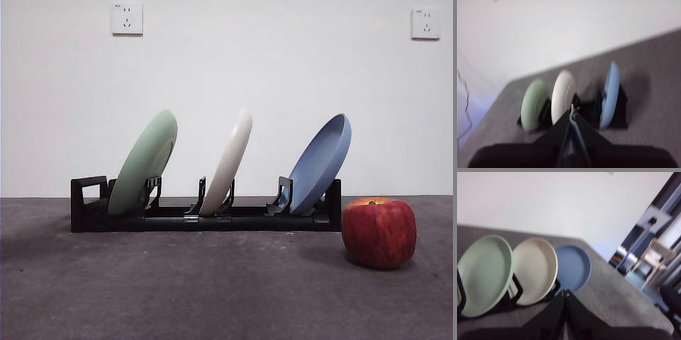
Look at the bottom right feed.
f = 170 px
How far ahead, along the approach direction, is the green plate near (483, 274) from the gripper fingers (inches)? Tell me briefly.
10.9 inches from the fingertips.
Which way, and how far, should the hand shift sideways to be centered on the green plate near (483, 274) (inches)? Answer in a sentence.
That's 8.2 inches left.
